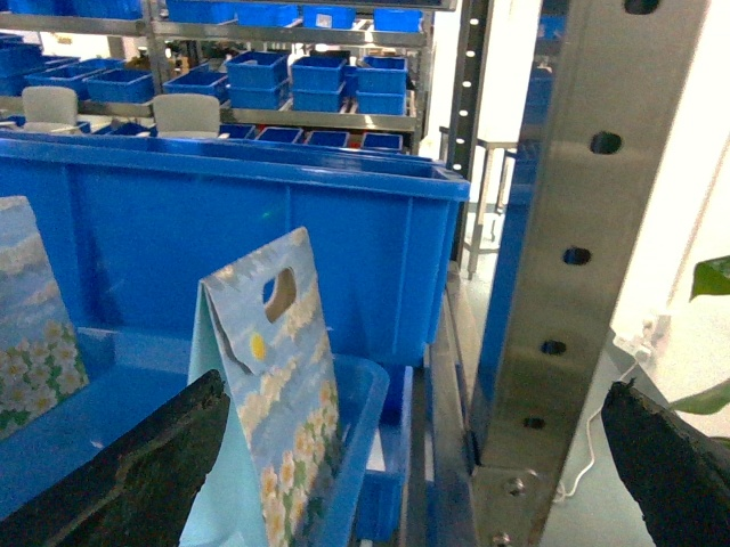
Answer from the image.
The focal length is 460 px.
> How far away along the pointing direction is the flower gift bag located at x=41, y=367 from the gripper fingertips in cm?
17.8
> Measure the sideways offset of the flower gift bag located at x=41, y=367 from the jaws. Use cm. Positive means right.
-25.5
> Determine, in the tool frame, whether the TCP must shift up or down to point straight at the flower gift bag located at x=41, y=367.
down
